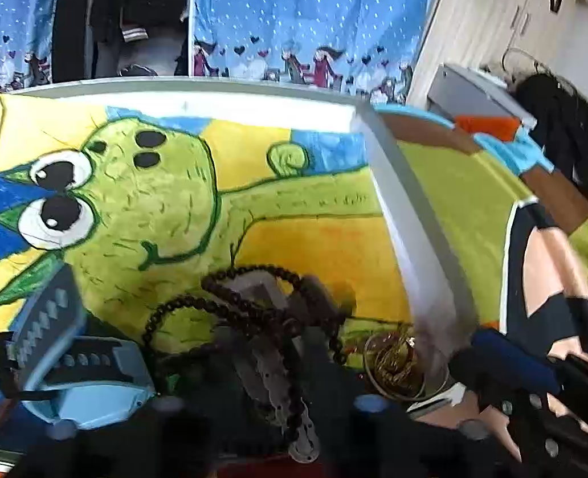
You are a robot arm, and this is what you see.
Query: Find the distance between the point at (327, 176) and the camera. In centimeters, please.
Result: 26.8
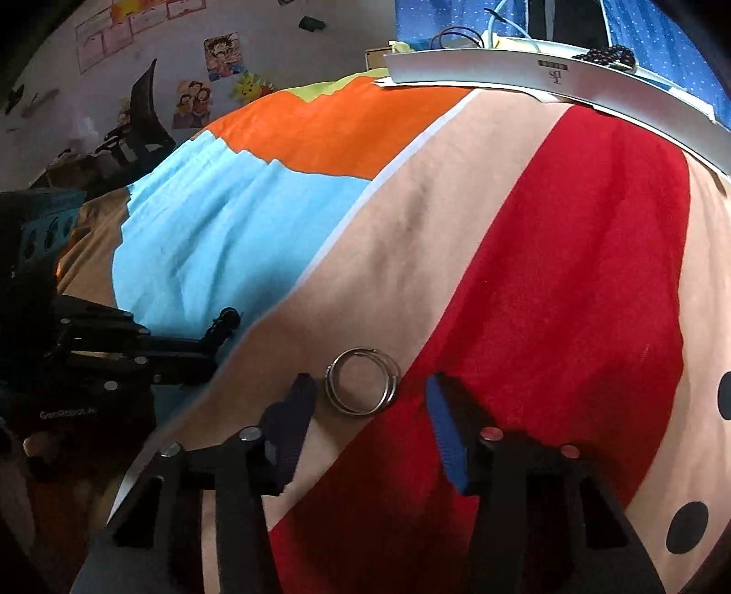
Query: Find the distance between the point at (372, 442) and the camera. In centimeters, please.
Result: 9.7
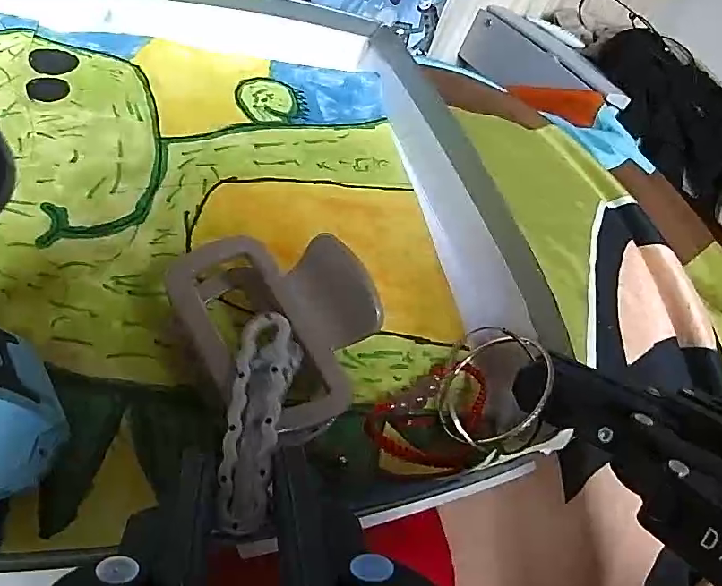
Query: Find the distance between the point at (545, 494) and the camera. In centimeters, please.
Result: 24.2
